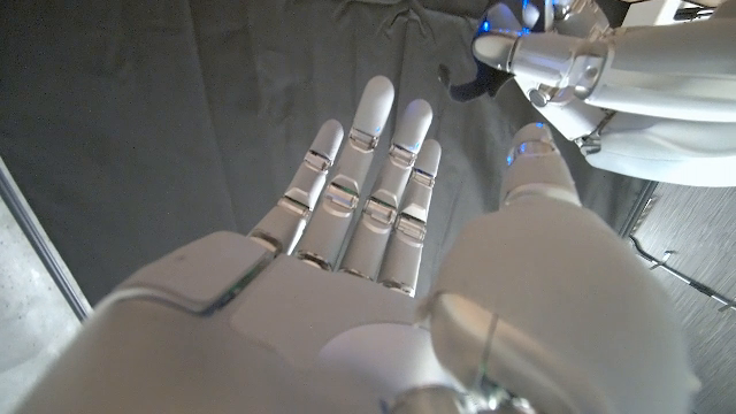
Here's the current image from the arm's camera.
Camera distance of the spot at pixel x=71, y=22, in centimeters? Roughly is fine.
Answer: 42 centimeters, roughly.
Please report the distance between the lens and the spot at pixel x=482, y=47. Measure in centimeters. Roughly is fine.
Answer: Close to 15 centimeters.
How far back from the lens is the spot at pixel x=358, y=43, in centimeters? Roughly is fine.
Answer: Its depth is about 51 centimeters.
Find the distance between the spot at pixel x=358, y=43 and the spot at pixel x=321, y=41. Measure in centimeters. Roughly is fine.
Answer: The distance is about 7 centimeters.
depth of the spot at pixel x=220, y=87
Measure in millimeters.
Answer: About 490 millimeters.
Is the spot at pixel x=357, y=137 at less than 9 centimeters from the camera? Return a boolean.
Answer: false
